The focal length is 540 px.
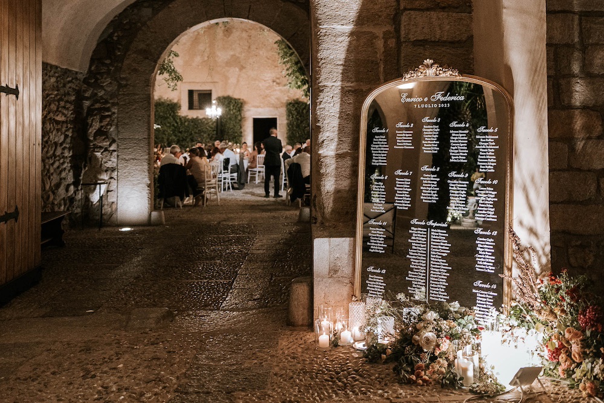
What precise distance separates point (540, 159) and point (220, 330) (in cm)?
211

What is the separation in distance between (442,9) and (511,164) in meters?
1.20

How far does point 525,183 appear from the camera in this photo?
9.03 feet

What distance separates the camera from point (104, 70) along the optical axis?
24.7 ft

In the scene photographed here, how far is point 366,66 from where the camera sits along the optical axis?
3.23 metres

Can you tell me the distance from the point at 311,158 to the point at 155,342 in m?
1.48

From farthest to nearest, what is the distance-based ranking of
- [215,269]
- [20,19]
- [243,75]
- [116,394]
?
1. [243,75]
2. [215,269]
3. [20,19]
4. [116,394]

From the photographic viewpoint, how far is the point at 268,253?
5539mm

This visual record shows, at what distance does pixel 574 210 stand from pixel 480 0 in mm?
1387

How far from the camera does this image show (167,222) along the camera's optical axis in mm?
7719

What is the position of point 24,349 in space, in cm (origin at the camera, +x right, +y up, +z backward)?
(-157, -84, -304)

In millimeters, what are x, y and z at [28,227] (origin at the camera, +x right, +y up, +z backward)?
(-2170, -206, -4266)

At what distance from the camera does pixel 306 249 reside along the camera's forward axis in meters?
5.69

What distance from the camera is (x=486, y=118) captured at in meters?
2.67

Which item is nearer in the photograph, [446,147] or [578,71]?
[446,147]

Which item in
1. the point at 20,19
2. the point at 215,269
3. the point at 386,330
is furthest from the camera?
the point at 215,269

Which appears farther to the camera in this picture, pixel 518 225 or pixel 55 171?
pixel 55 171

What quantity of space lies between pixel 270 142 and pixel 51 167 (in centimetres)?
440

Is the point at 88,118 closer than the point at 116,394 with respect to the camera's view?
No

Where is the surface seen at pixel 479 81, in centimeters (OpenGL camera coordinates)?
(89, 60, -268)

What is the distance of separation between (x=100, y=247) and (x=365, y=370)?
168 inches

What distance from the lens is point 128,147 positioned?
752cm

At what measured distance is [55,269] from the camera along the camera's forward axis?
4969mm
